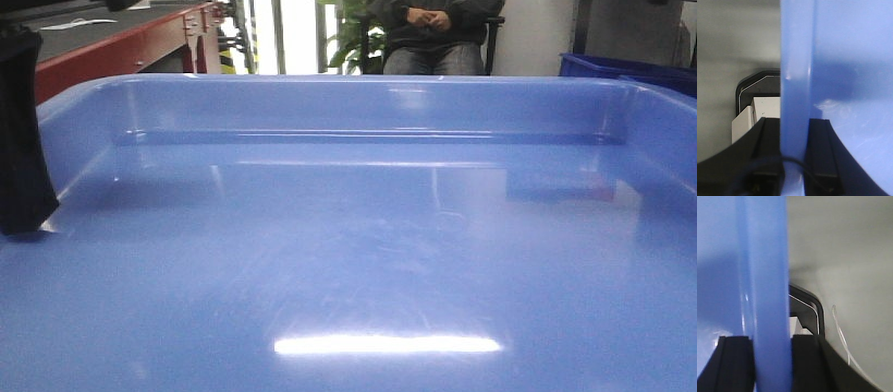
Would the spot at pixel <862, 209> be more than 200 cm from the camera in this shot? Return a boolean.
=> false
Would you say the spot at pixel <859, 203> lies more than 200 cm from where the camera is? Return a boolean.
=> false
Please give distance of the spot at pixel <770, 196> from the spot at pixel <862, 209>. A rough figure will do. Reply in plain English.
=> It's about 94 cm.
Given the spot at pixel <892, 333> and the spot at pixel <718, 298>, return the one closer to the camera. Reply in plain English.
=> The spot at pixel <718, 298>, by the look of it.
